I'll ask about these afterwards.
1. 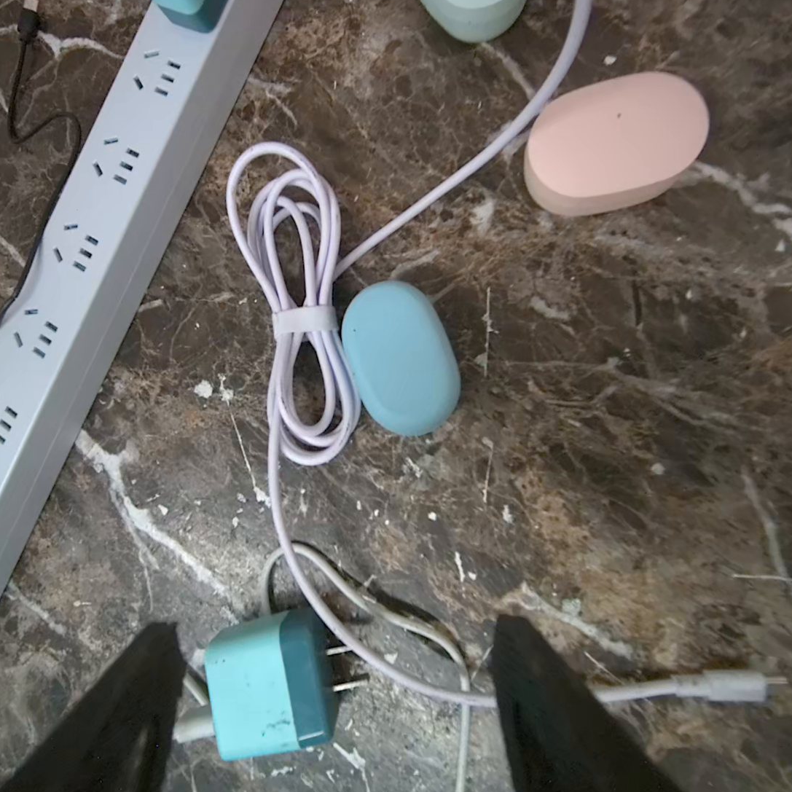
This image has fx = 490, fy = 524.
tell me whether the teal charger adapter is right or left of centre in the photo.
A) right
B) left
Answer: B
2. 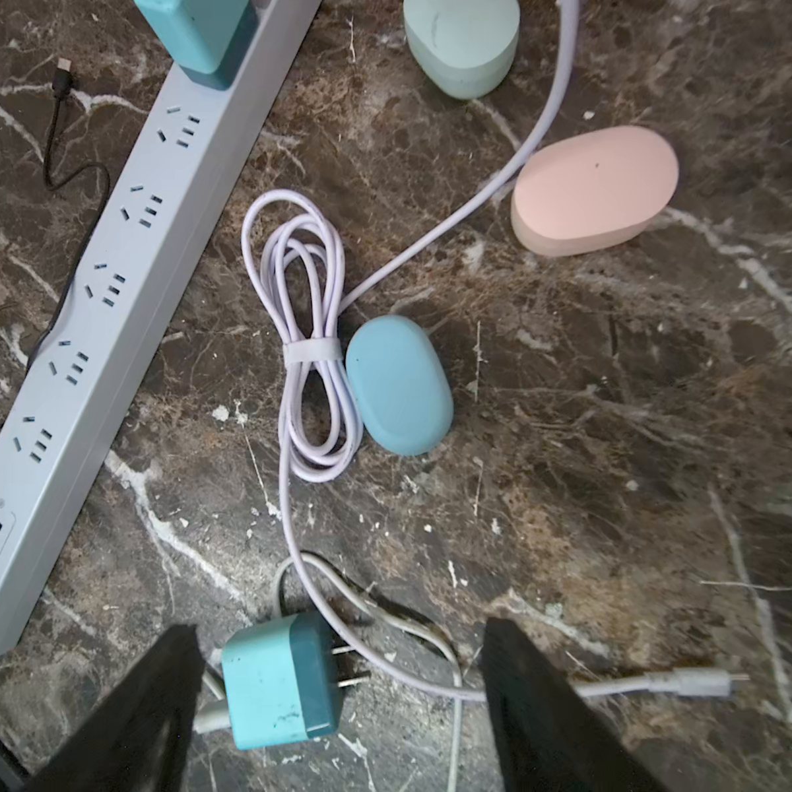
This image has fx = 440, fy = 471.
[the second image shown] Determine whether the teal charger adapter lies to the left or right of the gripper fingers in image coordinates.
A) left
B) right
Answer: A
